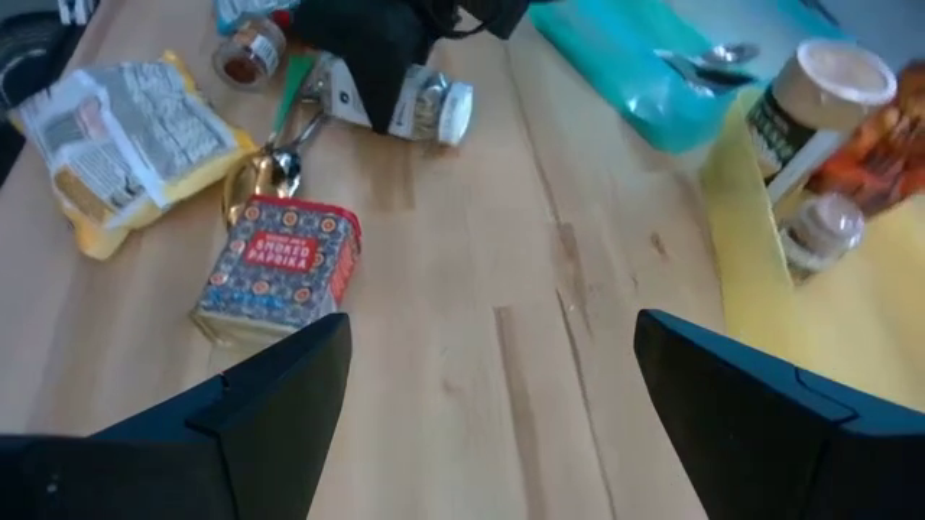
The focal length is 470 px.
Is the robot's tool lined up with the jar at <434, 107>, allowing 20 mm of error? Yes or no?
No.
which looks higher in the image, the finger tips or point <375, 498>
The finger tips.
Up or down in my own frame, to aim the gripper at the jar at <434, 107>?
Up.
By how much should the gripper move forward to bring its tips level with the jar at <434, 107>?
0.253 m.
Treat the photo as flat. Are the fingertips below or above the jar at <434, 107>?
Below.
